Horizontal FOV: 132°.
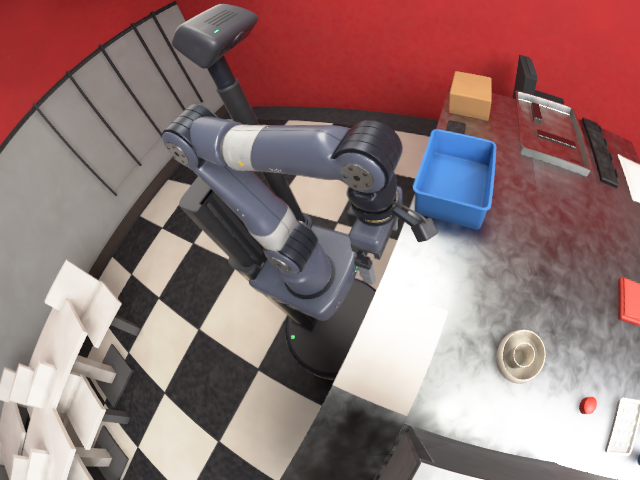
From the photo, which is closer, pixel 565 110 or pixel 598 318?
pixel 598 318

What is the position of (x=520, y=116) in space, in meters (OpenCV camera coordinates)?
(1.026, -0.632, 1.066)

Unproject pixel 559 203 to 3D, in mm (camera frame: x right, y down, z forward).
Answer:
(983, -150, 837)

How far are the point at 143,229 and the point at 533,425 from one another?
3.510 meters

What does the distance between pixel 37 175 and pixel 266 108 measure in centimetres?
293.5

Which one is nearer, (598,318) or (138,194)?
(598,318)

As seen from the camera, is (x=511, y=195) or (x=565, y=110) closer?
(x=511, y=195)

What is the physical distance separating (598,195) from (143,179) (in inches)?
160.03

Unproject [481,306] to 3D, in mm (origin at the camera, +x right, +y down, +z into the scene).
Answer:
(504, 208, 751)

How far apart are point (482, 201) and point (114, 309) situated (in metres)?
2.341

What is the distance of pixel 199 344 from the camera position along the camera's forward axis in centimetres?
182.8

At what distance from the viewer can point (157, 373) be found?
1764mm

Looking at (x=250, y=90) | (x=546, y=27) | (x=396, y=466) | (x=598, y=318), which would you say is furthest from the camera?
(x=250, y=90)

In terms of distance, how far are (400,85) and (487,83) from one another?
4.531 feet

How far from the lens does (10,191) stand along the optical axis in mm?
1443

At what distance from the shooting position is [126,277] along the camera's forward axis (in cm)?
241.0

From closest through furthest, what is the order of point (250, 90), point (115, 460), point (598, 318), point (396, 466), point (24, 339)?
point (396, 466) → point (598, 318) → point (115, 460) → point (24, 339) → point (250, 90)

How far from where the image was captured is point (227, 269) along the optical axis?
212.7cm

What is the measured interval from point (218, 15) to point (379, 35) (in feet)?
7.407

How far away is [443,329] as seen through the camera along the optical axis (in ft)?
2.464

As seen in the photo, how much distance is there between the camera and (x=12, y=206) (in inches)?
58.88

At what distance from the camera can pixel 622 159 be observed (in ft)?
2.587

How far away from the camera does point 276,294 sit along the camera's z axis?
2.758 ft
